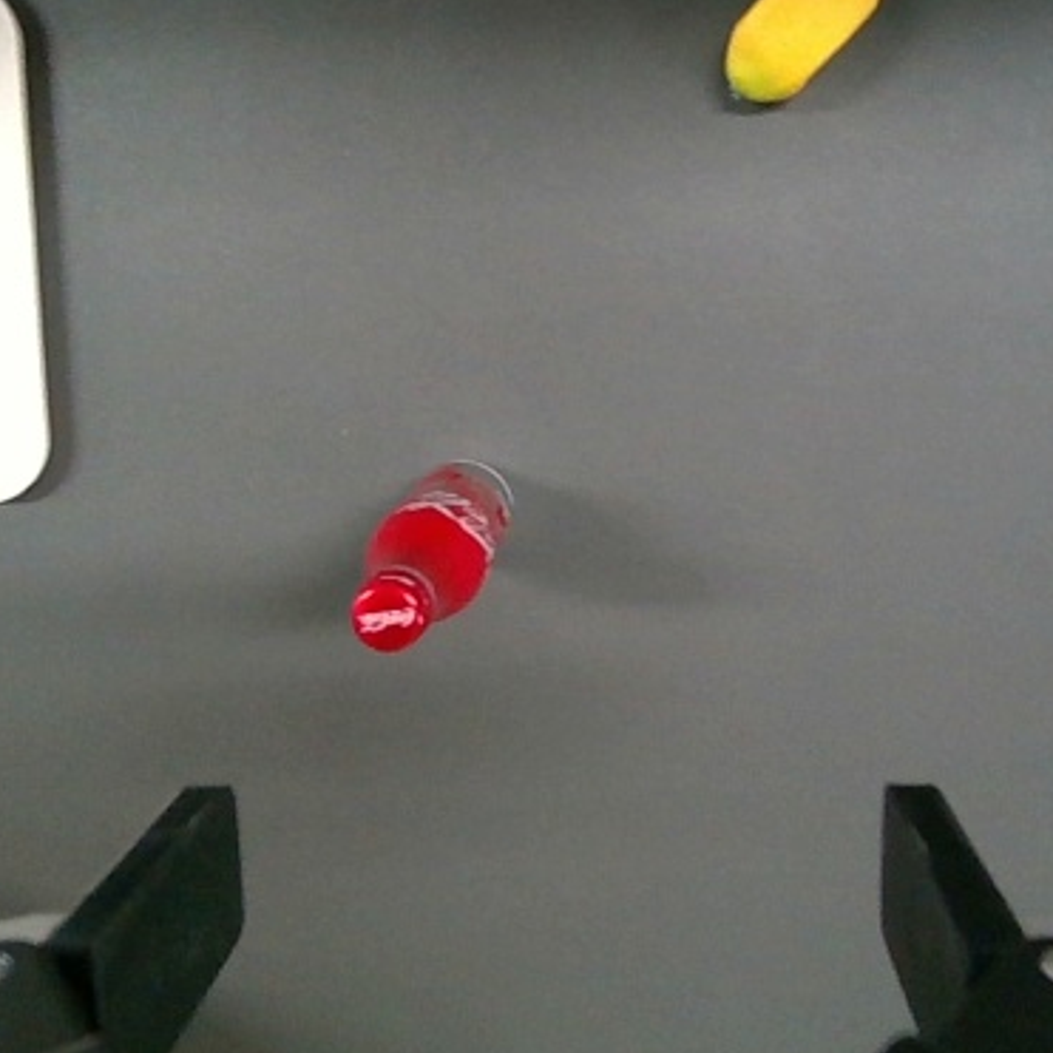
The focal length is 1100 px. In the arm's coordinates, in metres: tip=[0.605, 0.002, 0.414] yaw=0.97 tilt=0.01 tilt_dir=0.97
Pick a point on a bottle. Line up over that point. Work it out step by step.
Bottle: at (429, 554)
Going straight down, the gripper lands at: (594, 428)
Offset right in the image ≈ -0.065 m
Offset up in the image ≈ -0.034 m
Image right, in the arm's axes = (cos(yaw), sin(yaw)) = (cos(0.97), sin(0.97)) = (0.565, 0.825)
Image up, in the arm's axes = (-sin(yaw), cos(yaw)) = (-0.825, 0.565)
Move = offset right × image right + offset up × image up = -0.065 × (0.565, 0.825) + (-0.034) × (-0.825, 0.565) = (-0.009, -0.073) m
Goal = tip + move = (0.605, 0.002) + (-0.009, -0.073) = (0.596, -0.071) m
Length of the move = √((-0.009)² + (-0.073)²) = 0.074 m
Lined up before moving (within 0.02 m)? 0.074 ≥ 0.02, so no
